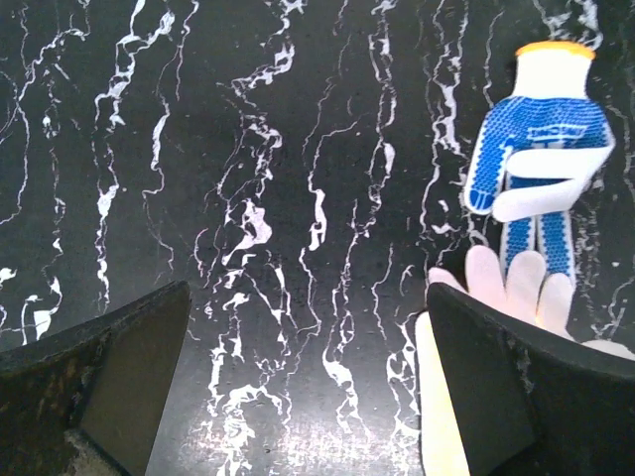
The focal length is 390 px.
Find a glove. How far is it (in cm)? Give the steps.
Position in the image: (548, 136)
Edges: (509, 266), (574, 43)
Apparent span = √((574 − 509)² + (266 − 43)²) = 232 px
Actual span ≈ 20.6 cm
Depth = focal length × actual span ÷ apparent span = 390 × 20.6 ÷ 232 = 34.6 cm
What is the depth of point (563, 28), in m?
0.359
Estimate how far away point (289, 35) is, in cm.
34.2
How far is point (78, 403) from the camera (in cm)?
8.0
